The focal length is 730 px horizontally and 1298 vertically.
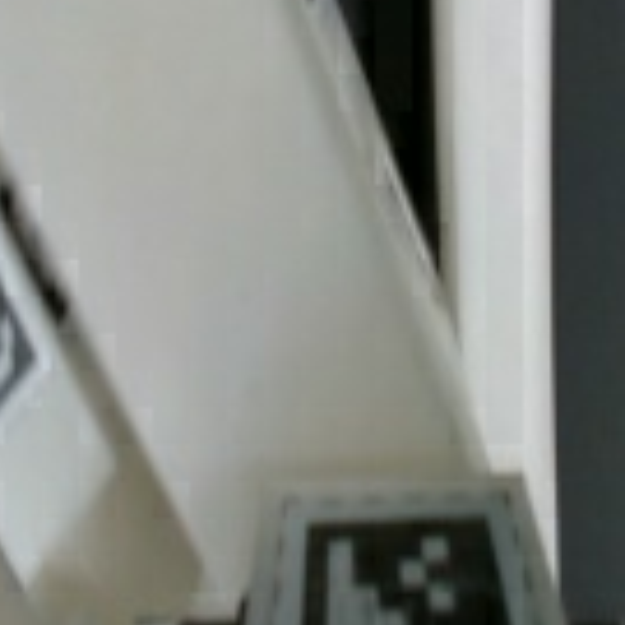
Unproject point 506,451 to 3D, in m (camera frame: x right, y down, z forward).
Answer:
(0.044, 0.018, 0.163)

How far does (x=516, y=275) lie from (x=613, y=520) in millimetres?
73

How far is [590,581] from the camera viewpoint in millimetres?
206

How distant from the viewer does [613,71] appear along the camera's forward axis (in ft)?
0.589

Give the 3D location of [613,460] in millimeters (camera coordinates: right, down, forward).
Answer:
(83, 23, 199)

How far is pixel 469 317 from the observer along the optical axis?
6.15 inches

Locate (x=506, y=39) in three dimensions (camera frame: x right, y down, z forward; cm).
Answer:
(3.9, -3.1, 14.5)

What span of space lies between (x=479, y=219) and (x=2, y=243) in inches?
3.87

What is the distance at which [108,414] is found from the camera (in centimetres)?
16.0

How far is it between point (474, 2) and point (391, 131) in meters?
0.041

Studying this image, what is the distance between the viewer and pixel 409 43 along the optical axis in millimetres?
178

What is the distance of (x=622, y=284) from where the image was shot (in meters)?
0.190

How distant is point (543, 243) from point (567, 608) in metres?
0.081

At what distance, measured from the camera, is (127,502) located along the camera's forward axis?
0.161 metres

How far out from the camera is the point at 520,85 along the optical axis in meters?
0.147

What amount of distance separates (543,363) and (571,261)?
37 mm

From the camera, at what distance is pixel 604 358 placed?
0.193 metres
